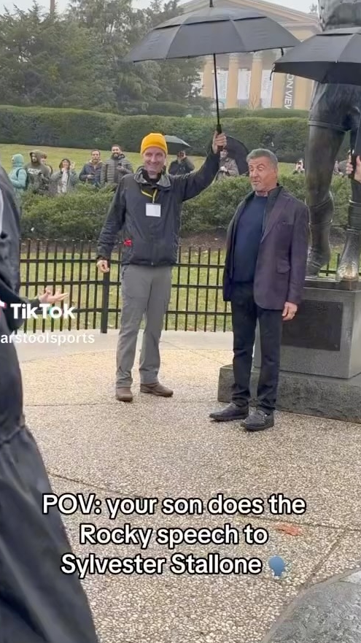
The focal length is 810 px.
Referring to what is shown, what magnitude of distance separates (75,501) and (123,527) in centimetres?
26

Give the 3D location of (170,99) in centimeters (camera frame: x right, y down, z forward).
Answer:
(-58, -1262, 4606)

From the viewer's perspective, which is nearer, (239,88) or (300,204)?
(300,204)

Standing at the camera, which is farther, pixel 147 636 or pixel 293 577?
pixel 293 577

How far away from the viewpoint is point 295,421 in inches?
231

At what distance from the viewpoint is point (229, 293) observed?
5.75 meters

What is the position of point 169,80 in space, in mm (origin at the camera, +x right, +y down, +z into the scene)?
(-619, -13619, 45785)

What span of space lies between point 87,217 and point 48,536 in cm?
1625

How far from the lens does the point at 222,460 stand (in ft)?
16.0

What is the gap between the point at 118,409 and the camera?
593 cm

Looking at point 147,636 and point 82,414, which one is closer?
point 147,636

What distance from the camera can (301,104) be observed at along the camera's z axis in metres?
64.1

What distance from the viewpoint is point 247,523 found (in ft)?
13.1

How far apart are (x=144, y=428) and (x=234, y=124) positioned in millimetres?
25673

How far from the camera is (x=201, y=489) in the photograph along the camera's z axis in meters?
4.38

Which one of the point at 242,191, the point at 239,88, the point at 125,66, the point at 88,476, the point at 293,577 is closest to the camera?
the point at 293,577

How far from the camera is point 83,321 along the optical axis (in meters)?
11.8

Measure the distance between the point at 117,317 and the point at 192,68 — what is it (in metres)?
40.0

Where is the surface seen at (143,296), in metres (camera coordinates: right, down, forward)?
(-0.28, -0.19, 6.15)

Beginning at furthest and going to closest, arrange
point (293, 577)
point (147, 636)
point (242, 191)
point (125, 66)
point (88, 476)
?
point (125, 66) > point (242, 191) > point (88, 476) > point (293, 577) > point (147, 636)

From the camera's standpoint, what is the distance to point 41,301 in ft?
7.09

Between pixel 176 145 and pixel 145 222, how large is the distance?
17080 millimetres

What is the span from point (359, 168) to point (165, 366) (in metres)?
2.91
